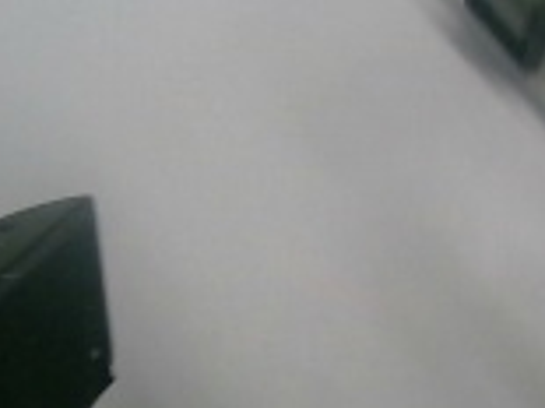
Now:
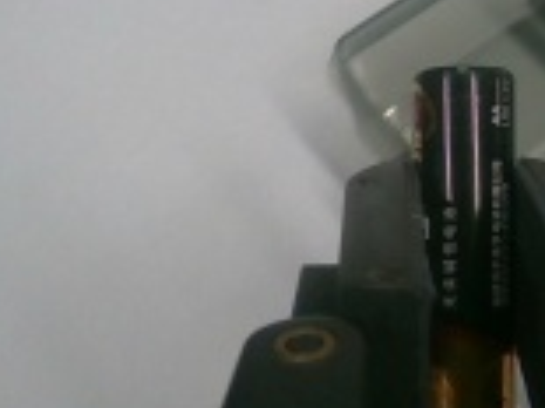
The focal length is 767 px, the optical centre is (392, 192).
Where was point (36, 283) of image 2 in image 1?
[133, 73]
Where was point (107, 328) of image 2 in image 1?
[203, 114]
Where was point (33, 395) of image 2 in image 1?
[132, 172]
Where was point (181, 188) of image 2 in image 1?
out of view
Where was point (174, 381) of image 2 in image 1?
[268, 161]
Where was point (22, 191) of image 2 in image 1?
out of view
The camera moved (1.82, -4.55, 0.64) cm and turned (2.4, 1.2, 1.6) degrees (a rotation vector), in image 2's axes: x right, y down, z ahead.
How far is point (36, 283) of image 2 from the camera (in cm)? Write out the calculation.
In image 1: (133, 73)
Lens distortion: small
With the camera's turn undone = (133, 73) rotated by (-2.4, -1.2, -1.6) degrees = (114, 112)
Shift in y = 112 - 283 = -171 px
Pixels from centre = 112 - 192 = -80 px
Depth = (focal length × move down - pixels from centre × move ahead) / shift = (767 × (-4.55) - (-80) × 0.64) / (-171) = (-3489.85 - (-51.2)) / (-171) = -3438.65 / (-171) = 20.1 cm
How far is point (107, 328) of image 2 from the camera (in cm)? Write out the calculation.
In image 1: (203, 114)
Lens distortion: small
With the camera's turn undone = (203, 114) rotated by (-2.4, -1.2, -1.6) degrees = (185, 152)
Shift in y = 152 - 328 = -176 px
Pixels from centre = 152 - 192 = -40 px
Depth = (focal length × move down - pixels from centre × move ahead) / shift = (767 × (-4.55) - (-40) × 0.64) / (-176) = (-3489.85 - (-25.6)) / (-176) = -3464.25 / (-176) = 19.7 cm
